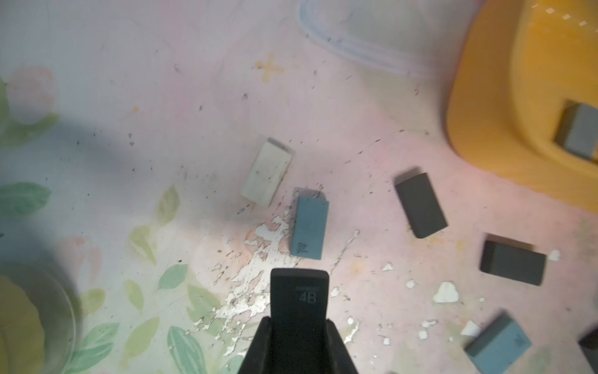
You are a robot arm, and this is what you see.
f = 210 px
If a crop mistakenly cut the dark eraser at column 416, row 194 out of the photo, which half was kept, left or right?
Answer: Left
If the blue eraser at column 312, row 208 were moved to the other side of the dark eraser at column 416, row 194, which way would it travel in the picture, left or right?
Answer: Right
